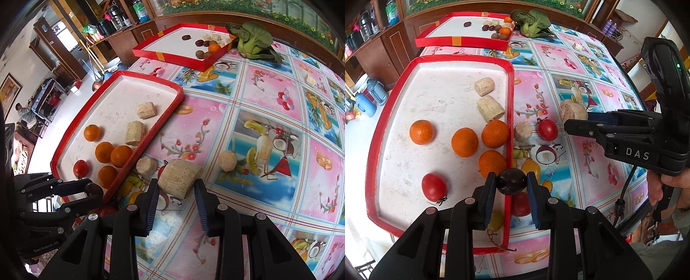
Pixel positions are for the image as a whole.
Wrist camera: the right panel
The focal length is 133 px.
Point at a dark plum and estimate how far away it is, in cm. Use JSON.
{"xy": [511, 181], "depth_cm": 11.1}
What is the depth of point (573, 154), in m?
0.203
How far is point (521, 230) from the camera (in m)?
0.150
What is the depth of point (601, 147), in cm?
21.9
